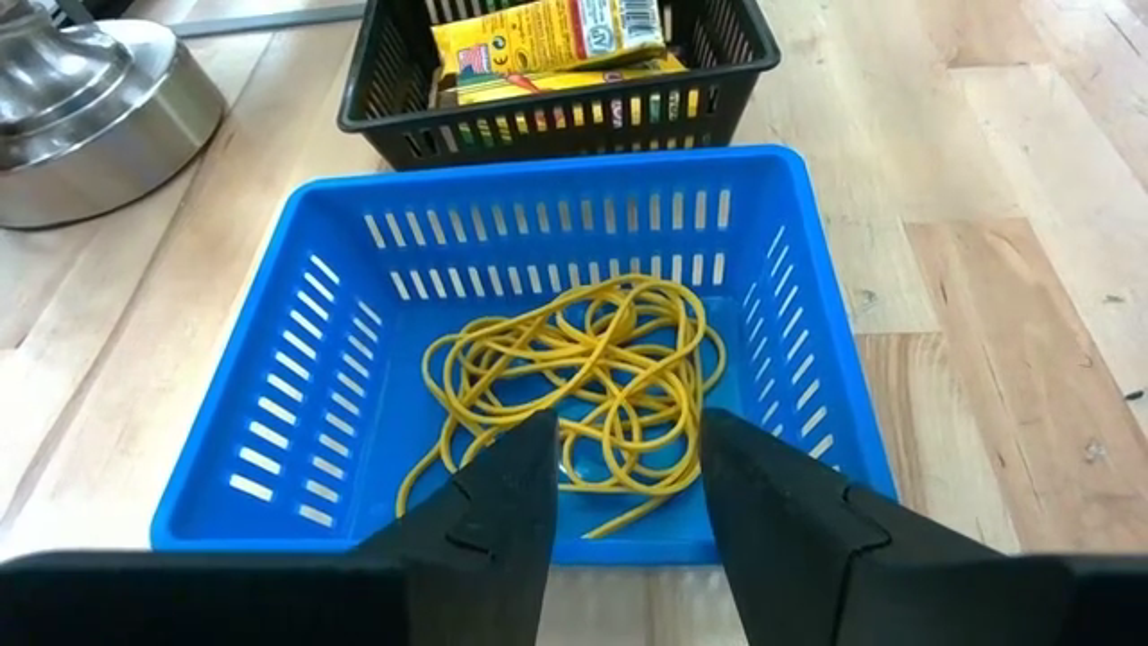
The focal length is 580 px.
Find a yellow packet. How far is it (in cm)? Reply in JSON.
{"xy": [547, 34], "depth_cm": 23.0}
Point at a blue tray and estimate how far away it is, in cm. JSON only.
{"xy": [408, 252], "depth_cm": 19.5}
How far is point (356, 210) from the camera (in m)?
0.18
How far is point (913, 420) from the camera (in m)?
0.17
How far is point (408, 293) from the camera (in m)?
0.21
